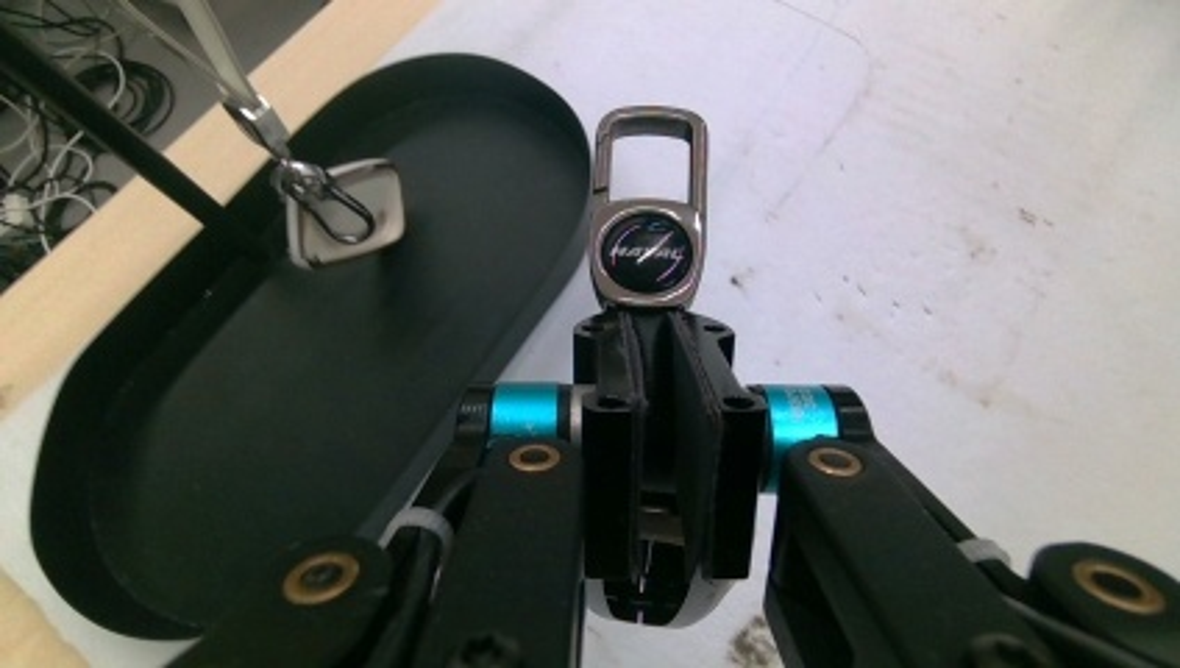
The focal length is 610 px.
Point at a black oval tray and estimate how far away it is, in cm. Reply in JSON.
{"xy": [210, 460], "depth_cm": 27.3}
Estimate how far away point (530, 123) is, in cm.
32.6
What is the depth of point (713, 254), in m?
0.295
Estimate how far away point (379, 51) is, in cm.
36.7
